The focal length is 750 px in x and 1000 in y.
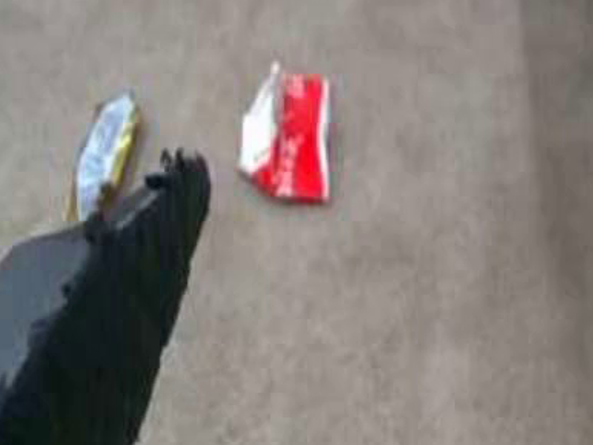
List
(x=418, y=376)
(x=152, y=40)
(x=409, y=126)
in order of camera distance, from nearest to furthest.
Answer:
1. (x=418, y=376)
2. (x=409, y=126)
3. (x=152, y=40)

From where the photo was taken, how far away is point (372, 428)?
0.662 meters

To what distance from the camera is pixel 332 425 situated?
2.204 ft

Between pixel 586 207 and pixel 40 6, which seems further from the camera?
pixel 40 6

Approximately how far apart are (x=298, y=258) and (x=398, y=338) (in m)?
0.133

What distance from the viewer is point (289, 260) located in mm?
793

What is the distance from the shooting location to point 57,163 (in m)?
0.940

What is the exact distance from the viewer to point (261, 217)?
0.835 m

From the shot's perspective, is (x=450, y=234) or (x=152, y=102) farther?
(x=152, y=102)

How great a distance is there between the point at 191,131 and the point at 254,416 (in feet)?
1.092

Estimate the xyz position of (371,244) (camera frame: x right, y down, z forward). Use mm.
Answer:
(80, 18, 784)

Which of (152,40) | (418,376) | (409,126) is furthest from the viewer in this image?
(152,40)

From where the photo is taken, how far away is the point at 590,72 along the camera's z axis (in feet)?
2.900

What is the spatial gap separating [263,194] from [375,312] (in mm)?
188

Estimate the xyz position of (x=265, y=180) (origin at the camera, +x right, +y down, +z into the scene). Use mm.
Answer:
(-30, -34, 842)

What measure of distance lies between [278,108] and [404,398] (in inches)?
12.95

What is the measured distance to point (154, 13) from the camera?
1100mm

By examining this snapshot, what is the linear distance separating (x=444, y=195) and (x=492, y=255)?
0.085 m

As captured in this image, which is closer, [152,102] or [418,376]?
[418,376]

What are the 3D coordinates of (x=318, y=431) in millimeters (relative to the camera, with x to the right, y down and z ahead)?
(23, 137, 671)

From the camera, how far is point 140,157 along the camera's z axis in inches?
36.11

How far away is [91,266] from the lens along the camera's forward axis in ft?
0.288

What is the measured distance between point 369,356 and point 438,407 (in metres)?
0.079
